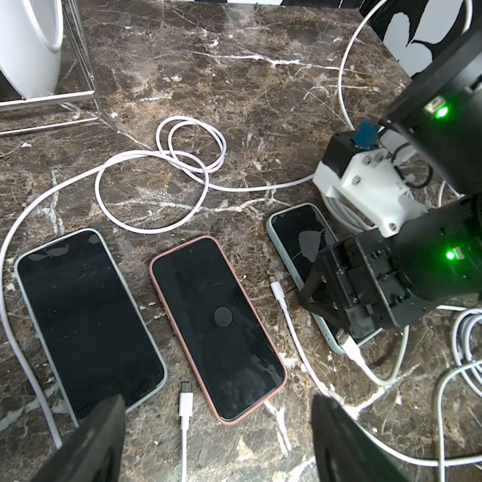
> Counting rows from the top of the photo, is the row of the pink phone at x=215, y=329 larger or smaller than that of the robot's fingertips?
smaller
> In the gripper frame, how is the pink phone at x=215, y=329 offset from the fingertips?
left: 0.1 cm, down: 9.1 cm and forward: 13.9 cm
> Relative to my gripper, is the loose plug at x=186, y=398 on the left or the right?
left
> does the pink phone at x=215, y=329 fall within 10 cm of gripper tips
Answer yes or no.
no
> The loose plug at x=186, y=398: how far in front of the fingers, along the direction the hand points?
9.6 cm
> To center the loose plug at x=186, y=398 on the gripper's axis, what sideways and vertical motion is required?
left: 2.5 cm and down: 12.3 cm
